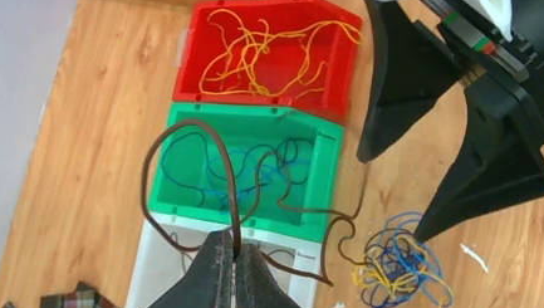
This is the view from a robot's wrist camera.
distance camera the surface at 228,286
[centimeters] Around 10.6 centimeters.
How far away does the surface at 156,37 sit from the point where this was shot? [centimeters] Around 72.6 centimeters.
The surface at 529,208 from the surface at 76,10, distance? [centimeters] Around 65.5 centimeters.
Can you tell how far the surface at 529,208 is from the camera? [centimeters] Around 50.7 centimeters.
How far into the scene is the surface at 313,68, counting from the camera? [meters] Around 0.591 meters.
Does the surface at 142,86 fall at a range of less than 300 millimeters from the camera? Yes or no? No.
